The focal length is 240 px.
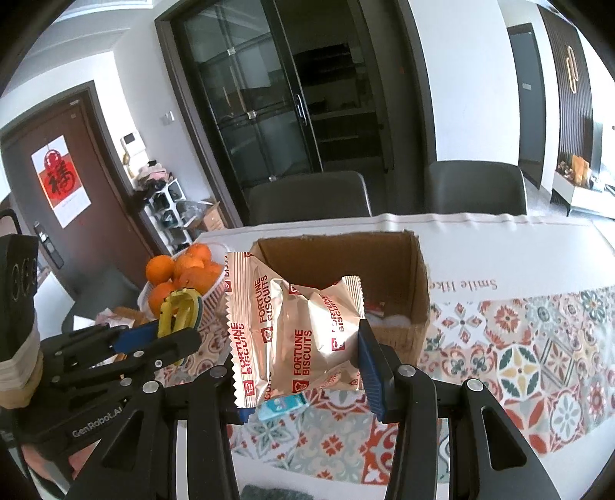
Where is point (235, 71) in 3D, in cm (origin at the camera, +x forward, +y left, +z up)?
(109.9, 48.9, 125.6)

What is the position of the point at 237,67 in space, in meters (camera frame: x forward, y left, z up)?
(1.076, 0.476, 1.276)

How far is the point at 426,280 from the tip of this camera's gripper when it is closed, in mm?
147

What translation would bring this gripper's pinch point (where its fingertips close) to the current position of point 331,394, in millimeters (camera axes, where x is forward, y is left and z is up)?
(169, -28, -147)

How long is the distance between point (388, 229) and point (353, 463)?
1.644 ft

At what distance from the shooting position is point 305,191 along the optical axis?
0.66 metres

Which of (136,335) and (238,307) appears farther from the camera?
(136,335)

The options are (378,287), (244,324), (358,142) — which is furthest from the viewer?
(358,142)

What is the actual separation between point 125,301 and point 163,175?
1.27 m

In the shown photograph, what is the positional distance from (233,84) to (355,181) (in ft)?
4.22

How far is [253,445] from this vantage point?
0.840 ft

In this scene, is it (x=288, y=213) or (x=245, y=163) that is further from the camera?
(x=245, y=163)

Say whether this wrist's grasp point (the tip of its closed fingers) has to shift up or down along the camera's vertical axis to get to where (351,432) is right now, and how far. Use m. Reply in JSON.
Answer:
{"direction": "down", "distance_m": 0.181}

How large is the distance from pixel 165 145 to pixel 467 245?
2024 mm

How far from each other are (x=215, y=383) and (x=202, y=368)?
14.93 inches

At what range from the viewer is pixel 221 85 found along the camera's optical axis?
3.863 feet

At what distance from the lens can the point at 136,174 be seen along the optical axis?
57.73 inches

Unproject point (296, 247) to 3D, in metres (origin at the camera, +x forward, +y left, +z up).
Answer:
(0.348, 0.022, 0.025)

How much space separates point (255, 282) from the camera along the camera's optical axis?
0.10m

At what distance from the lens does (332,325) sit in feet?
0.33

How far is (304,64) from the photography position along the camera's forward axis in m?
2.35

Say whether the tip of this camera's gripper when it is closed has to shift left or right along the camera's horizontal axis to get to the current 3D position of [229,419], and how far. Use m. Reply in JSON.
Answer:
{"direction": "left", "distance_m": 0.029}

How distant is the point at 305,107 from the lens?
1.23 meters

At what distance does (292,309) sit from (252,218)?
68.8cm

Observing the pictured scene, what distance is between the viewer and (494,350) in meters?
0.27

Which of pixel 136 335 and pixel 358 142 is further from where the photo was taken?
pixel 358 142

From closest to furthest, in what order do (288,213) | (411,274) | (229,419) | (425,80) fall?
(229,419), (411,274), (288,213), (425,80)
